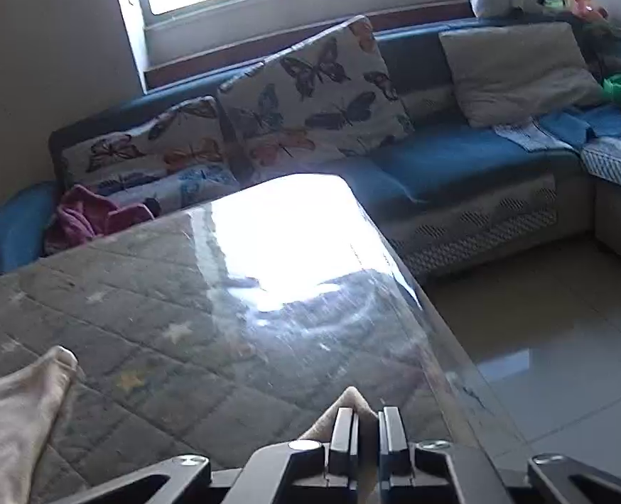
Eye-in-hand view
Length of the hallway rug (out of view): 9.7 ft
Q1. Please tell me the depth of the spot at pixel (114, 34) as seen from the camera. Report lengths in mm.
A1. Roughly 1873mm

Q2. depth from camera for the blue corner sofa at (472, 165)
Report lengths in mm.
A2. Roughly 1479mm

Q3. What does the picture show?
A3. A gripper is held over a shiny covered table with beige cloth on it, in front of a blue sofa with cushions beneath a window.

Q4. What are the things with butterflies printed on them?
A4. They are cushions.

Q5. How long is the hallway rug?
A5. 9.7 ft

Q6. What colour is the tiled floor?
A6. The tiled floor is grey.

